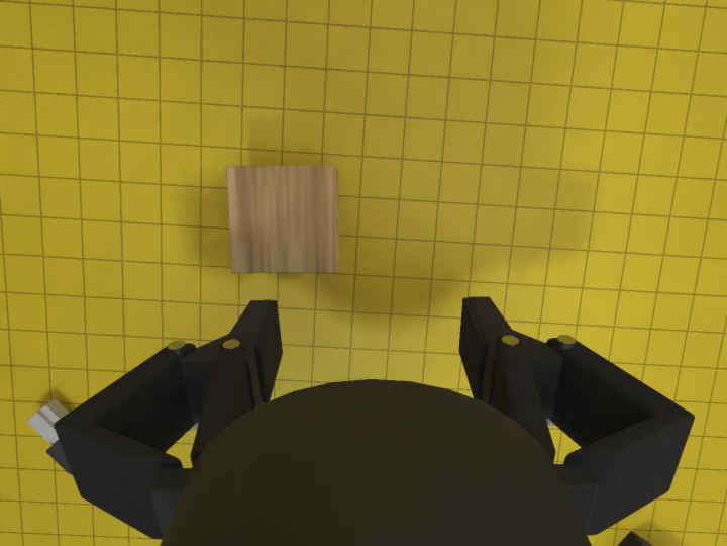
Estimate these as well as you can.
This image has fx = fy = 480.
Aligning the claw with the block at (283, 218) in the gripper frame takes 0.030 m to the left and 0.032 m up.
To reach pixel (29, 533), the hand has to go left.
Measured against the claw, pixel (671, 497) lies right.
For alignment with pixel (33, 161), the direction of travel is left.
